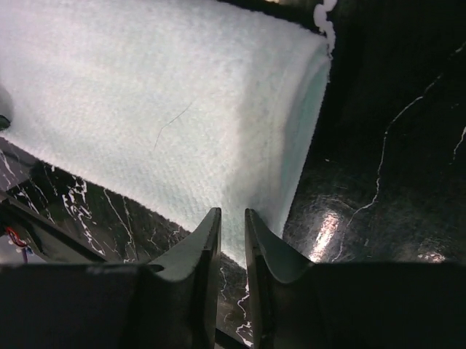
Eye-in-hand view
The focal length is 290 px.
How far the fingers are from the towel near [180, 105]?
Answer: ~61mm
